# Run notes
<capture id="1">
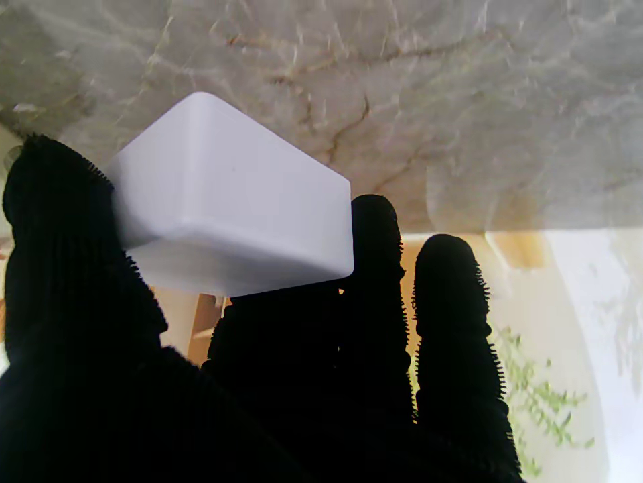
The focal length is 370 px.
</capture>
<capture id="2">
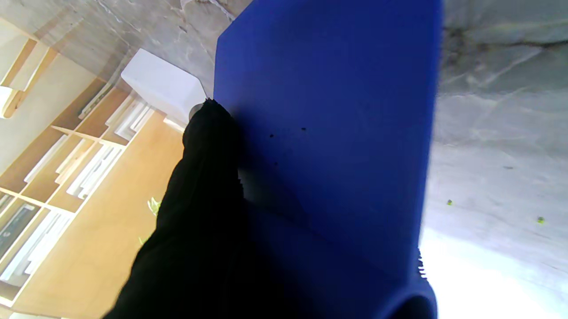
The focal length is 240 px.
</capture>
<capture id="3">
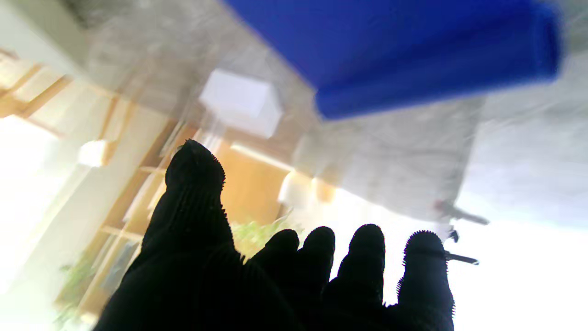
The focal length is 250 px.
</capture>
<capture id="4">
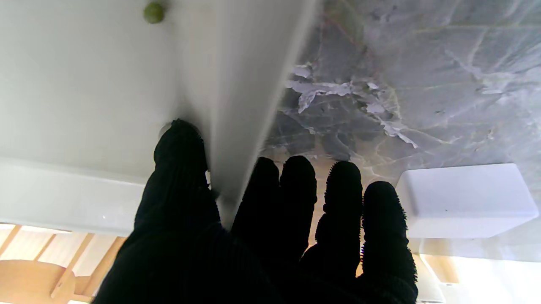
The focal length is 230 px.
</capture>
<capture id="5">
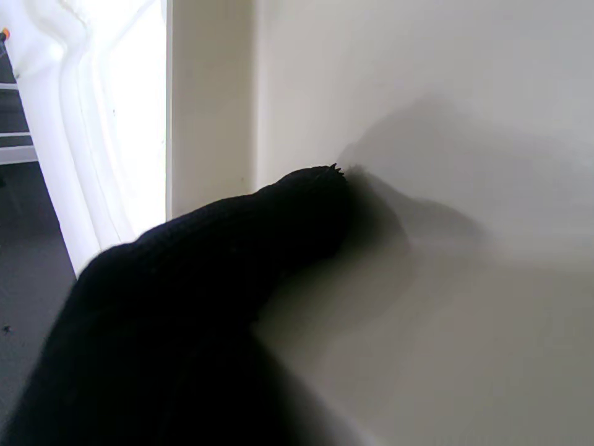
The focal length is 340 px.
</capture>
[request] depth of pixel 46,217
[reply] roughly 92.1 in
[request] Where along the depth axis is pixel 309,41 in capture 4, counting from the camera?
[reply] roughly 2.9 in
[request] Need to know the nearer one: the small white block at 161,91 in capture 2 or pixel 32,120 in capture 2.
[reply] the small white block at 161,91 in capture 2
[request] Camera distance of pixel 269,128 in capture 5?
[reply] roughly 6.2 in
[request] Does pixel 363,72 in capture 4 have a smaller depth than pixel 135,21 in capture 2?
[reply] yes
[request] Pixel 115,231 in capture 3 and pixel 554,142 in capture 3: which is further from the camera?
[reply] pixel 115,231 in capture 3
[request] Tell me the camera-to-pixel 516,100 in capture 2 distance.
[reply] roughly 3.1 in
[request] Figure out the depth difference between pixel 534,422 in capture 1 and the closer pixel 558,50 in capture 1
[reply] roughly 6.7 in
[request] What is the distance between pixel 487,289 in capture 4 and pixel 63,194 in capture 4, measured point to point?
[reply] roughly 23.3 in
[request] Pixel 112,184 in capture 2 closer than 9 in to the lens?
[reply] no
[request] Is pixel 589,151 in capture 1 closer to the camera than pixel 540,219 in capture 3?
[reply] yes
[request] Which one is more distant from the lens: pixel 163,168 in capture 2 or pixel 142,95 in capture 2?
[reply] pixel 163,168 in capture 2
